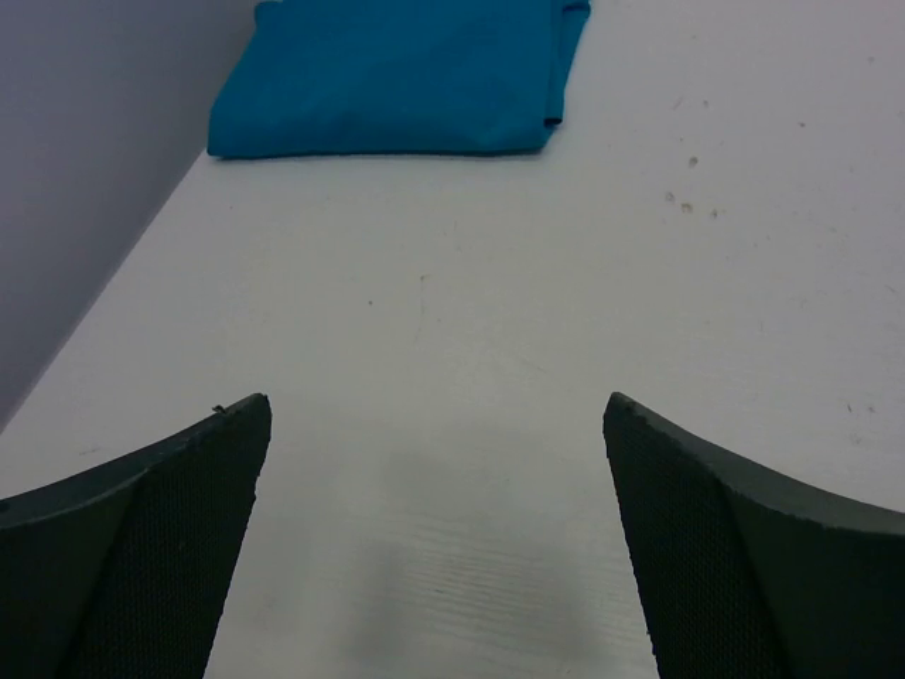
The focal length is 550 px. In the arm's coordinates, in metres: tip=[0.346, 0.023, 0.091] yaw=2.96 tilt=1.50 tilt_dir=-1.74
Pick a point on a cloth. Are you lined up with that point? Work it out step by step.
Cloth: pixel (354, 77)
Where the gripper would land if lowered straight down: (464, 532)
Error right in the picture ≈ -0.063 m
Error up in the picture ≈ 0.276 m
Picture right, in the arm's axes = (cos(yaw), sin(yaw)) = (cos(2.96), sin(2.96)) = (-0.984, 0.181)
Picture up, in the arm's axes = (-sin(yaw), cos(yaw)) = (-0.181, -0.984)
Move = error right × picture right + error up × picture up = -0.063 × (-0.984, 0.181) + 0.276 × (-0.181, -0.984) = (0.012, -0.283) m
Goal = tip + move = (0.346, 0.023) + (0.012, -0.283) = (0.358, -0.260) m
Length of the move = √(0.012² + (-0.283)²) = 0.283 m
Lined up (within 0.02 m)? 0.283 ≥ 0.02, so no
